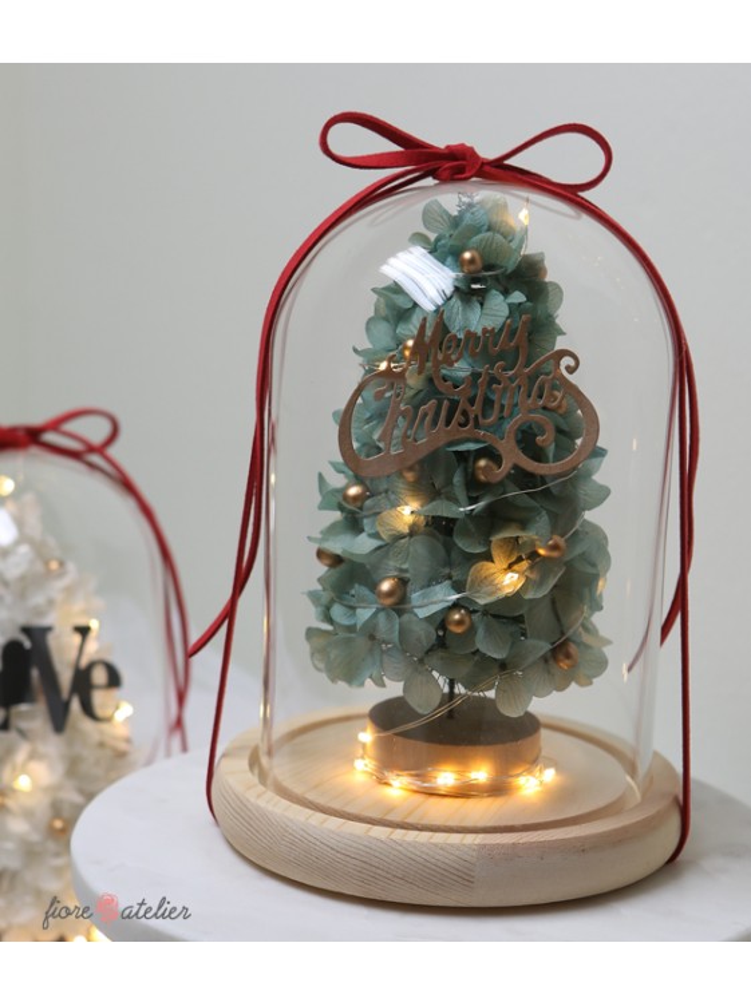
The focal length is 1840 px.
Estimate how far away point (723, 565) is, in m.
0.69
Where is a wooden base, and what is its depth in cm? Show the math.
Pixel: (442, 828)
Endpoints: (217, 808), (679, 832)
Size in pixels = √((679 − 217)² + (832 − 808)²) = 463 px
Physical size ≈ 13.9 cm
Depth = focal length × physical size / size in pixels = 1840 × 13.9 / 463 = 55.2 cm
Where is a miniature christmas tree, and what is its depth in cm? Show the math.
Pixel: (463, 488)
Endpoints: (439, 789), (471, 199)
Size in pixels = √((471 − 439)² + (789 − 199)²) = 591 px
Physical size ≈ 18.1 cm
Depth = focal length × physical size / size in pixels = 1840 × 18.1 / 591 = 56.4 cm
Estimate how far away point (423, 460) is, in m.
0.56
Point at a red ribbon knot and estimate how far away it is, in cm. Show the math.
Pixel: (462, 155)
Endpoints: (320, 142), (609, 169)
Size in pixels = √((609 − 320)² + (169 − 142)²) = 290 px
Physical size ≈ 9.3 cm
Depth = focal length × physical size / size in pixels = 1840 × 9.3 / 290 = 59.0 cm
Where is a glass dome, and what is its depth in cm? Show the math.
Pixel: (466, 519)
Endpoints: (439, 899), (482, 182)
Size in pixels = √((482 − 439)² + (899 − 182)²) = 718 px
Physical size ≈ 22.6 cm
Depth = focal length × physical size / size in pixels = 1840 × 22.6 / 718 = 57.9 cm
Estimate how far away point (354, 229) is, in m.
0.61
